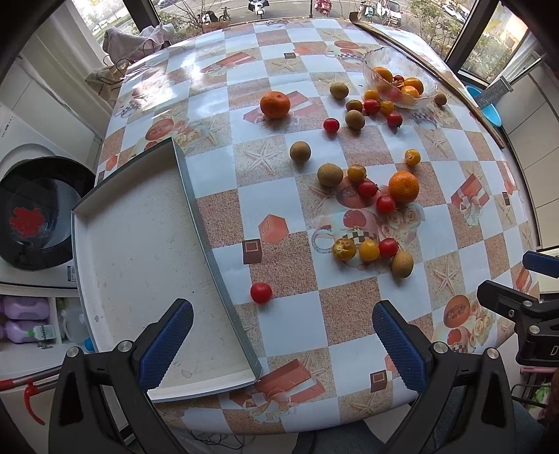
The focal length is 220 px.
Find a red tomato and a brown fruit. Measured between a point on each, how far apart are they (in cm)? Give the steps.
Red tomato: pixel (261, 290), depth ≈ 20.0 cm
Brown fruit: pixel (331, 175), depth ≈ 21.3 cm
Difference across the image ≈ 13.4 cm
Depth difference = 21.3 - 20.0 = 1.3 cm
Total distance = √(difference across the image² + depth difference²) = √(13.4² + 1.3²) = 13.5 cm
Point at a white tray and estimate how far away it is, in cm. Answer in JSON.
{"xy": [138, 253], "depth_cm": 22.3}
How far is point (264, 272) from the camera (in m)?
0.219
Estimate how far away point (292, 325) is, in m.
0.208
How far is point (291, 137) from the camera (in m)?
0.247
